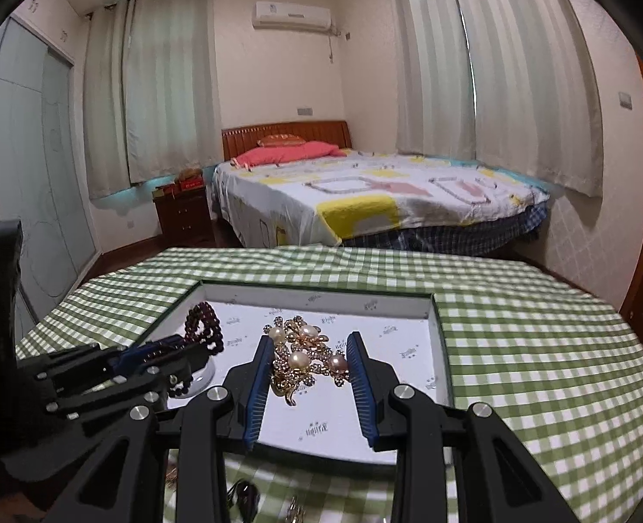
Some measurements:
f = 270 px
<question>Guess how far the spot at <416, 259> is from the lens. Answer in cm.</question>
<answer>50.9</answer>
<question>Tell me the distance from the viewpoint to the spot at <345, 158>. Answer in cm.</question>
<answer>199.4</answer>
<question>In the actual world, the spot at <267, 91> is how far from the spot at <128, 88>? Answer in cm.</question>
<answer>138.8</answer>
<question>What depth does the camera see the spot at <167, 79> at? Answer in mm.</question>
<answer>1668</answer>
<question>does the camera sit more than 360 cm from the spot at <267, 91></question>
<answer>No</answer>
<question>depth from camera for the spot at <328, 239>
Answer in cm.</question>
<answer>58.0</answer>
